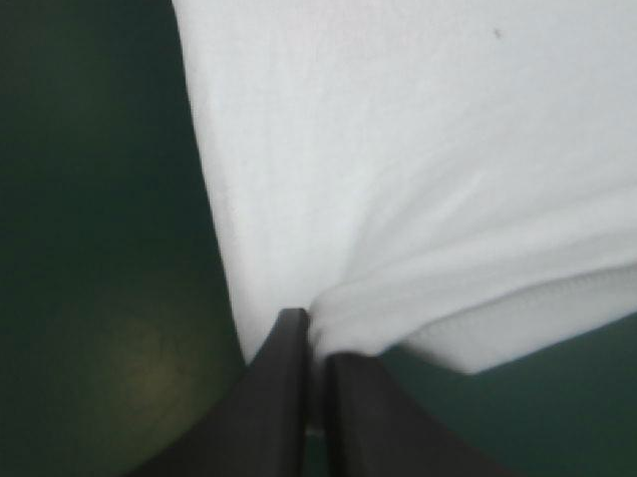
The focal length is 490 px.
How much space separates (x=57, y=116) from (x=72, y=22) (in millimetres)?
51

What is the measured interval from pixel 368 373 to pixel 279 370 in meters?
0.016

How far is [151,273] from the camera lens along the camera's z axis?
24.6cm

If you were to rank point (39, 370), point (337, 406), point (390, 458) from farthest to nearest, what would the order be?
1. point (39, 370)
2. point (337, 406)
3. point (390, 458)

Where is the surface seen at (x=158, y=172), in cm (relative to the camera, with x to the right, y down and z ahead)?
(-8.1, -3.4, 25.1)

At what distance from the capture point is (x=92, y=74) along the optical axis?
0.835 feet

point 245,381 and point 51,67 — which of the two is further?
point 51,67

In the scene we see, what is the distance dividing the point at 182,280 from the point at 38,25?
157 mm

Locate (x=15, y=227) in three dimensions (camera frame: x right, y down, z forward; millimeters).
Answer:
(-152, -5, 250)

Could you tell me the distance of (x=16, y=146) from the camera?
25.5cm

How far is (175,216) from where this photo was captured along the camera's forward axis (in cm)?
24.9

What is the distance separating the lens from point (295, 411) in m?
0.083

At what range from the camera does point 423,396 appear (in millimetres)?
225

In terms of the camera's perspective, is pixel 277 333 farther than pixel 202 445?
Yes

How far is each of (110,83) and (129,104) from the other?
1.6 centimetres

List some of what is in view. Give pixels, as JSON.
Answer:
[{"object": "cloth", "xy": [420, 198]}]

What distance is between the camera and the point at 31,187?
25.2cm

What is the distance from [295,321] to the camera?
0.108 m
